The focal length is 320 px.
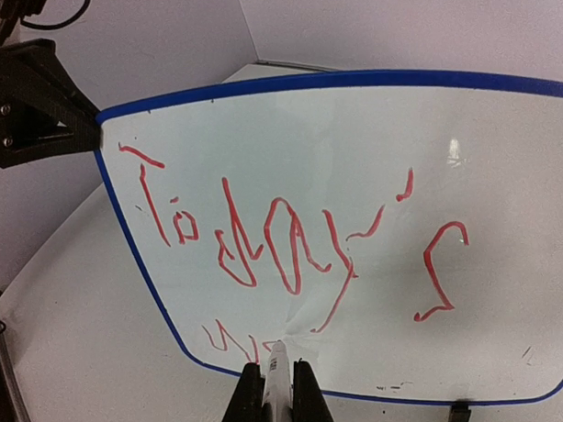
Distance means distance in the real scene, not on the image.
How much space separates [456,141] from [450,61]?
0.423 metres

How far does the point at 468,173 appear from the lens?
0.104m

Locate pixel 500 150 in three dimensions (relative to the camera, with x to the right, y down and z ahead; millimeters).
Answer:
(79, -22, 95)

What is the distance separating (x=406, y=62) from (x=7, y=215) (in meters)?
0.721

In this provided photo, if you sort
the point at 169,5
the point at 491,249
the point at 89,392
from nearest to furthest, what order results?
the point at 491,249
the point at 89,392
the point at 169,5

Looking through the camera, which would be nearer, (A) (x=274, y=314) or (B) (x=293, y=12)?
(A) (x=274, y=314)

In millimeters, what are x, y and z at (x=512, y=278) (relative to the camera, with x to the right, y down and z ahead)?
(107, 31, 118)

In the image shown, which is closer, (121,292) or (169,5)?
(121,292)

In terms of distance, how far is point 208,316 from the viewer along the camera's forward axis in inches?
7.76

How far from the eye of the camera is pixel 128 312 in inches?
12.49

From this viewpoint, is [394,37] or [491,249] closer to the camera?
[491,249]

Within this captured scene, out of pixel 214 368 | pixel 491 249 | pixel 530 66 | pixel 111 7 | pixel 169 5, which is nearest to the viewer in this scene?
pixel 491 249

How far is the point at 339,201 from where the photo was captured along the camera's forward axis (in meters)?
0.127

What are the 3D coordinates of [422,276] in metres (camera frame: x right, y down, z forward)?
(0.065, 0.030, 0.133)

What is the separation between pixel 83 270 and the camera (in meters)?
0.377

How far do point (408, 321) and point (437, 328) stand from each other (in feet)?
0.058

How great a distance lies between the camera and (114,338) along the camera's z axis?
29.8cm

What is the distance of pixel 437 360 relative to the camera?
0.159 metres

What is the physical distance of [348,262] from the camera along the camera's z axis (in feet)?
0.464

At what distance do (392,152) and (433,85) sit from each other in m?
0.029

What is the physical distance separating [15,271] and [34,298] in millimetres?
131

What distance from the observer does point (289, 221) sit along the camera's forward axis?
0.458 ft

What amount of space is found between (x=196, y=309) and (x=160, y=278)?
1.24 inches
